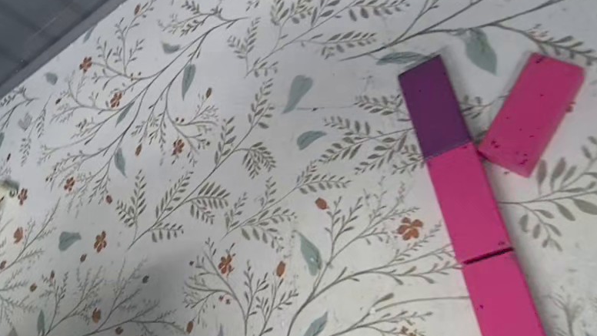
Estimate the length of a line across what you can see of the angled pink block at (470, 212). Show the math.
Actual size ≈ 6.1 cm
Endpoints: (448, 151), (486, 256)
Size in the image = √((486 − 448)² + (256 − 151)²) = 112 px
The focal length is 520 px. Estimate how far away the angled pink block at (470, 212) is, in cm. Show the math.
Depth = focal length × actual size ÷ size in the image = 520 × 6.1 ÷ 112 = 28.3 cm
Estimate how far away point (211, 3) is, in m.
0.478
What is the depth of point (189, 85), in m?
0.463
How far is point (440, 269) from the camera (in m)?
0.305
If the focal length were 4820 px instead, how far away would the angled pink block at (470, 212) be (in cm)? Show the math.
Depth = focal length × actual size ÷ size in the image = 4820 × 6.1 ÷ 112 = 262.5 cm
